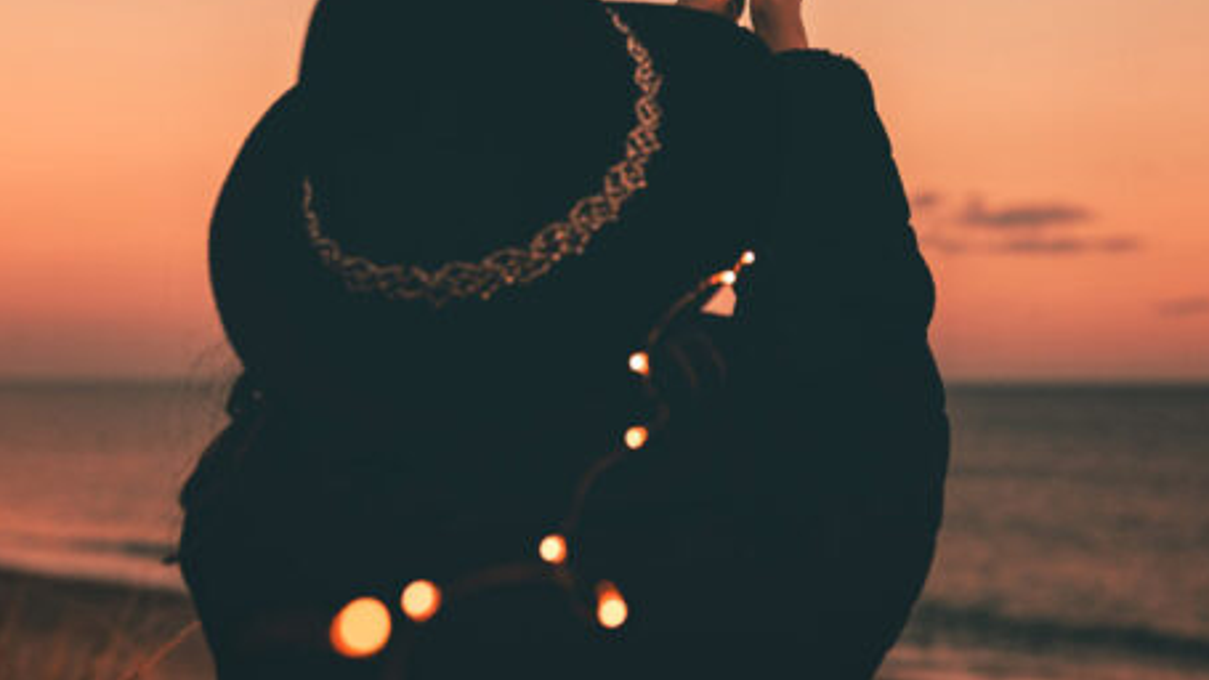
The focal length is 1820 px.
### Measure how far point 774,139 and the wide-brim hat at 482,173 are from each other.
18.8 cm

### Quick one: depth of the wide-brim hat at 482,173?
107.3 cm

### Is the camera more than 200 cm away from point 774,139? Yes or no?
no

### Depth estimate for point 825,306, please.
112.6 cm

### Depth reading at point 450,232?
107.2 cm

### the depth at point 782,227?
114.4 cm

